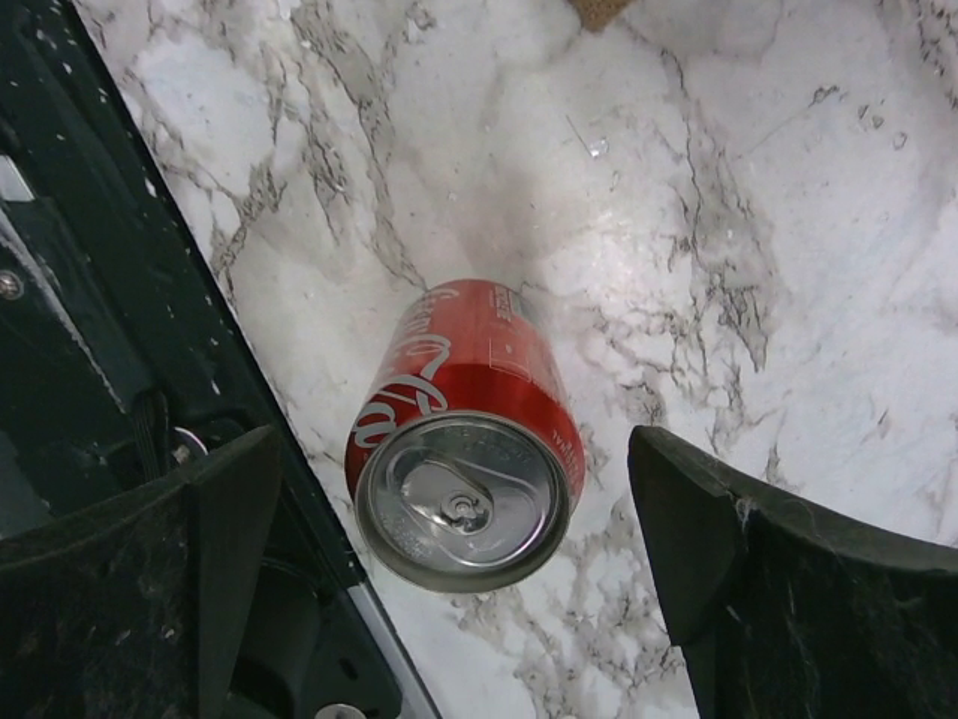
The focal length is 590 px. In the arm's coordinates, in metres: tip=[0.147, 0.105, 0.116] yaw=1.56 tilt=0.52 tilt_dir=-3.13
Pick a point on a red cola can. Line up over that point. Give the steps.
Red cola can: at (467, 457)
Spot straight below the gripper: (454, 434)
Offset right in the picture: about 0.003 m
Offset up in the picture: about -0.002 m
Picture right, in the arm's axes = (cos(yaw), sin(yaw)) = (cos(1.56), sin(1.56)) = (0.011, 1.000)
Picture up, in the arm's axes = (-sin(yaw), cos(yaw)) = (-1.000, 0.011)
Move = offset right * picture right + offset up * picture up = 0.003 * (0.011, 1.000) + (-0.002) * (-1.000, 0.011) = (0.002, 0.003) m
Goal = tip + move = (0.147, 0.105) + (0.002, 0.003) = (0.149, 0.108) m
Length of the move = sqrt(0.002^2 + 0.003^2) = 0.004 m
Lined up before moving (within 0.02 m)? 0.004 < 0.02, so yes
